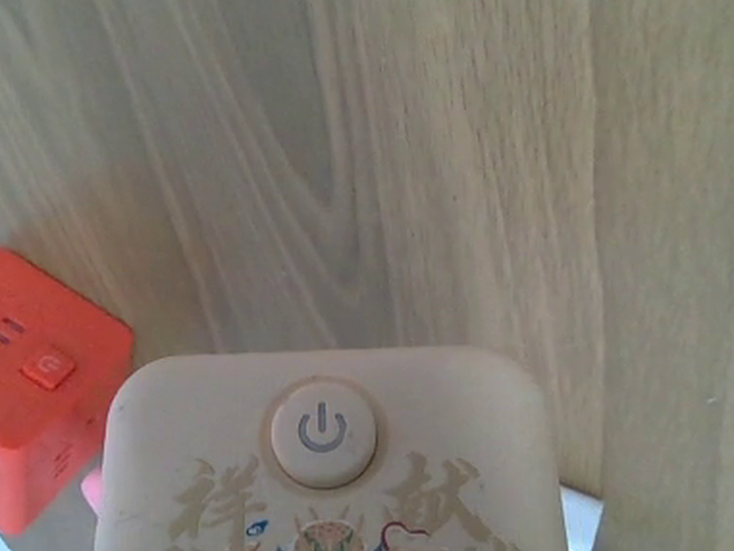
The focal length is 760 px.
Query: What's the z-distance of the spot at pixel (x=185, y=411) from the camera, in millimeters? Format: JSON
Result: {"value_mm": 92}
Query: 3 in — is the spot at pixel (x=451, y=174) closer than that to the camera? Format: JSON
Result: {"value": false}
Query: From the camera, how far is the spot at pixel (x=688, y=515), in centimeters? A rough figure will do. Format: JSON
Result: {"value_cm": 19}
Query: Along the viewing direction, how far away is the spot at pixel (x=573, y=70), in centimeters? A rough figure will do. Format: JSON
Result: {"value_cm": 14}
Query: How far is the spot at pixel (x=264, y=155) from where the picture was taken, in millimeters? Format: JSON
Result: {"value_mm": 185}
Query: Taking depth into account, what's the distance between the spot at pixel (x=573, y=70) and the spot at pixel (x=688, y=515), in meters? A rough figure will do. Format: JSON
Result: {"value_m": 0.12}
